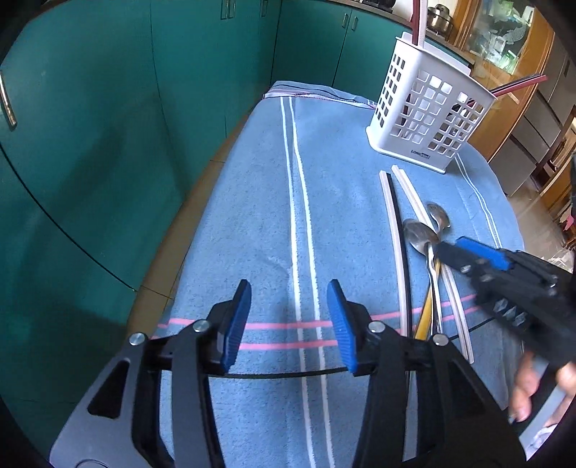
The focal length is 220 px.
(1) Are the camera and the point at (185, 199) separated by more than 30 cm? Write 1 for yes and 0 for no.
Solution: 1
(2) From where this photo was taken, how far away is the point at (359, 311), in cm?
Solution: 9.0
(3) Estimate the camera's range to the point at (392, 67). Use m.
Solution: 0.199
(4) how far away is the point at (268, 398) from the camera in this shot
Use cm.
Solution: 11.4
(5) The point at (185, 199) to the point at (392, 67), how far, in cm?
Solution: 74.6
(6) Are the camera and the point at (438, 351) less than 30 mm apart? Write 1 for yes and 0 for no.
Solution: 0
